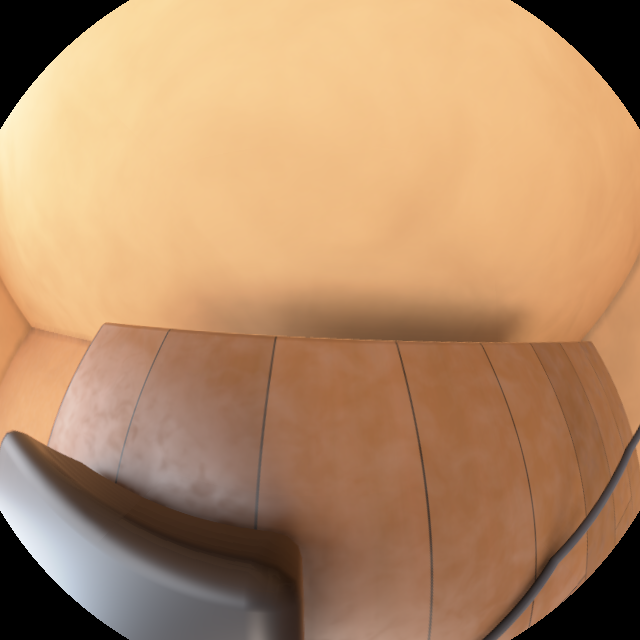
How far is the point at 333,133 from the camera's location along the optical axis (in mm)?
302

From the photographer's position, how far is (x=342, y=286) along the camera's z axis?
55.7 centimetres

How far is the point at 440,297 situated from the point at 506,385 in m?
0.408

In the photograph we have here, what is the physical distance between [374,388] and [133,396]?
0.835ft

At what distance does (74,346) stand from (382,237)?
156.5 cm

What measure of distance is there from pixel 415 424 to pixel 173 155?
592 millimetres

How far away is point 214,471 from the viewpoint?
0.140m

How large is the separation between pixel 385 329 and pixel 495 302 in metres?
0.401

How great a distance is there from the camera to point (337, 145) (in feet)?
1.047

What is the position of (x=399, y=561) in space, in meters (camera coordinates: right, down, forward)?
(0.062, 0.189, 0.093)

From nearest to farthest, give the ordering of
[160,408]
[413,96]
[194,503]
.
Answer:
[194,503]
[160,408]
[413,96]

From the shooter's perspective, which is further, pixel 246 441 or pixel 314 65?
pixel 314 65

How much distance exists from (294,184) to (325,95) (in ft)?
0.617

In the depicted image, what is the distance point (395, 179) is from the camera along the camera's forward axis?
1.187 ft

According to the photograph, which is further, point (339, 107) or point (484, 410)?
point (339, 107)

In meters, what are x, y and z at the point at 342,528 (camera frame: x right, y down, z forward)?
(0.017, 0.159, 0.118)

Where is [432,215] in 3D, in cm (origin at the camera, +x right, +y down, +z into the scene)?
(24.5, -22.8, 41.0)

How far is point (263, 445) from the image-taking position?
163 millimetres

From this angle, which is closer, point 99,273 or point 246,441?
point 246,441

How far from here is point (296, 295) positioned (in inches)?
22.75

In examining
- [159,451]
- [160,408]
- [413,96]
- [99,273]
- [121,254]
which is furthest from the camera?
[99,273]

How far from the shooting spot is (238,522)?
0.372 feet

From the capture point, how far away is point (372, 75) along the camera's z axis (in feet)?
0.693
